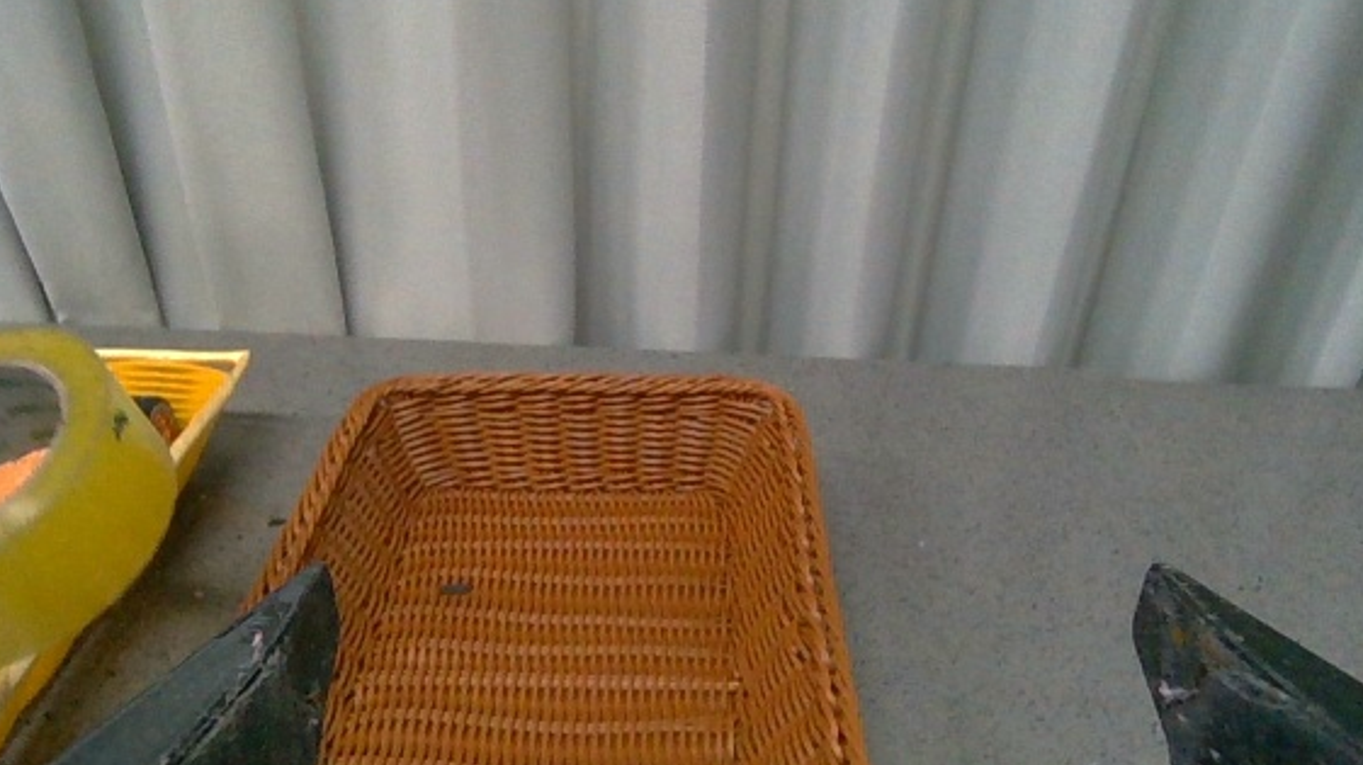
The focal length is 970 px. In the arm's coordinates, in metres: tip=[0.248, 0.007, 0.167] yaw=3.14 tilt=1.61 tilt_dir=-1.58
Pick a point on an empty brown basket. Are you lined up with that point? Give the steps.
Empty brown basket: pixel (567, 727)
Where the gripper would land if lowered straight down: below the picture
Gap right in the picture ≈ -0.042 m
Gap up in the picture ≈ 0.208 m
Picture right, in the arm's axes = (cos(yaw), sin(yaw)) = (cos(3.14), sin(3.14)) = (-1.000, 0.002)
Picture up, in the arm's axes = (-sin(yaw), cos(yaw)) = (-0.002, -1.000)
Move = gap right × picture right + gap up × picture up = -0.042 × (-1.000, 0.002) + 0.208 × (-0.002, -1.000) = (0.042, -0.208) m
New position = tip + move = (0.248, 0.007) + (0.042, -0.208) = (0.290, -0.201) m
Length of the move = √(0.042² + (-0.208)²) = 0.212 m
Lined up (within 0.02 m)? 0.212 ≥ 0.02, so no
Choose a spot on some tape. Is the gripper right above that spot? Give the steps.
Tape: pixel (6, 508)
Where the gripper would land if lowered straight down: below the picture
Gap right in the picture ≈ -0.215 m
Gap up in the picture ≈ 0.178 m
Picture right, in the arm's axes = (cos(yaw), sin(yaw)) = (cos(3.14), sin(3.14)) = (-1.000, 0.002)
Picture up, in the arm's axes = (-sin(yaw), cos(yaw)) = (-0.002, -1.000)
Move = gap right × picture right + gap up × picture up = -0.215 × (-1.000, 0.002) + 0.178 × (-0.002, -1.000) = (0.215, -0.178) m
New position = tip + move = (0.248, 0.007) + (0.215, -0.178) = (0.463, -0.171) m
Length of the move = √(0.215² + (-0.178)²) = 0.279 m
Lined up (within 0.02 m)? 0.279 ≥ 0.02, so no
